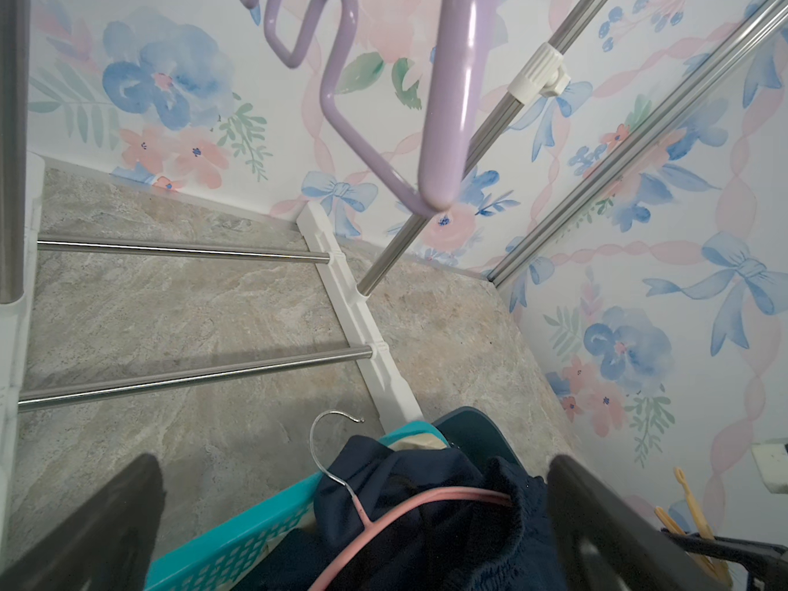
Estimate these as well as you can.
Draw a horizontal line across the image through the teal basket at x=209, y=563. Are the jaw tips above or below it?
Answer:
The jaw tips appear above the teal basket at x=209, y=563 in the image.
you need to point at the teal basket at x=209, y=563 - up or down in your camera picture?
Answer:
The answer is down.
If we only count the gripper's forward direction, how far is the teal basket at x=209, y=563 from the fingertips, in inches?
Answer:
Around 2.9 inches forward.
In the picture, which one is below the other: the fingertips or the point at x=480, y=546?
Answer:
The point at x=480, y=546 appears below the fingertips in the picture.
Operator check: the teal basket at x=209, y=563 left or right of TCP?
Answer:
Looks like left.
